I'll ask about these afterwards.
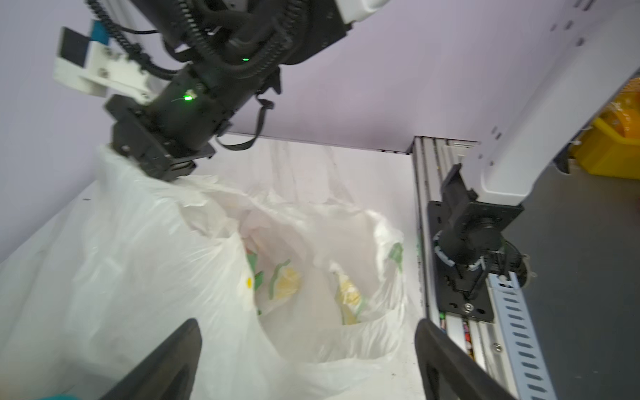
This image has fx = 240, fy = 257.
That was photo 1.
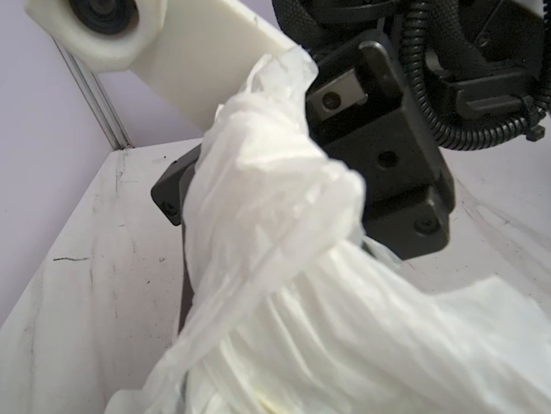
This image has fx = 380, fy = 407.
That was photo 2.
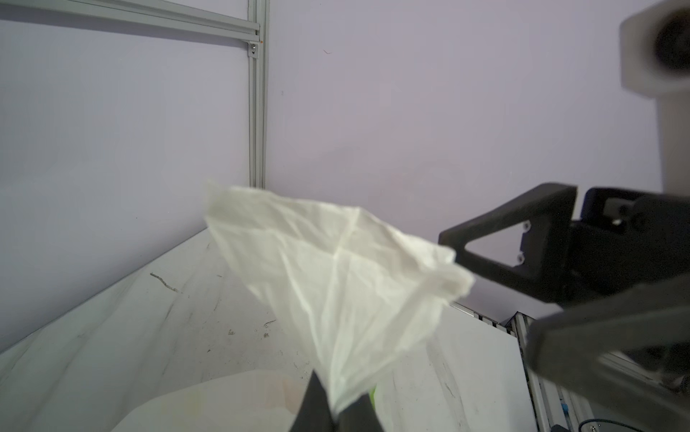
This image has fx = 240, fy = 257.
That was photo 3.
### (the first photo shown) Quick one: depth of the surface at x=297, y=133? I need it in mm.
673

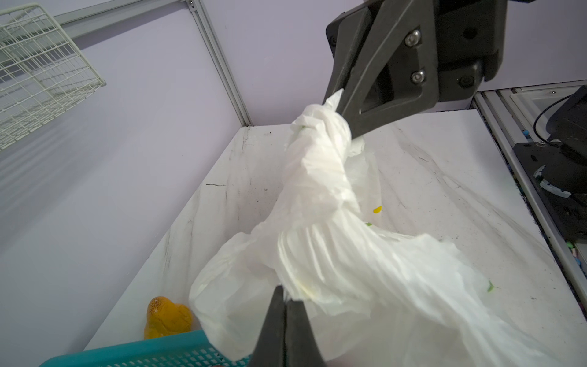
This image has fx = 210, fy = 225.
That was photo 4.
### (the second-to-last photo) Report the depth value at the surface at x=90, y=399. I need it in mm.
298

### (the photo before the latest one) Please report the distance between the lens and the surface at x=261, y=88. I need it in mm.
563

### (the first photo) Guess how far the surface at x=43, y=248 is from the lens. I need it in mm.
415

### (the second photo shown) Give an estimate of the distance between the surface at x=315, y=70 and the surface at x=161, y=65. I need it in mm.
52

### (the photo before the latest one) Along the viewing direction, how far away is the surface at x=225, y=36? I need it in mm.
439

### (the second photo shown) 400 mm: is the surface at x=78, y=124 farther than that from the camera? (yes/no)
Yes

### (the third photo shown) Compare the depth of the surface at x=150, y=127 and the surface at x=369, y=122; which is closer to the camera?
surface at x=150, y=127

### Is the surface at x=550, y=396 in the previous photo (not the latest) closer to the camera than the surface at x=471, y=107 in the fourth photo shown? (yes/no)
Yes

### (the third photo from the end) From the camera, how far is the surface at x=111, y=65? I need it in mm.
114

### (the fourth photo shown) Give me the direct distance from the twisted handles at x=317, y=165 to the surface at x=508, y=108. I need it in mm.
672

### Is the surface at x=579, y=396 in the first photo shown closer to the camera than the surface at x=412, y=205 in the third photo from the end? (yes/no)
No

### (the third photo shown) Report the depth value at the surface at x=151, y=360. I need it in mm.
344

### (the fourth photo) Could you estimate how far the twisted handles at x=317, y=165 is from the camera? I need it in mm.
83

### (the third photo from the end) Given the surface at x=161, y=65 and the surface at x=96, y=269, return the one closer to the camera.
surface at x=161, y=65

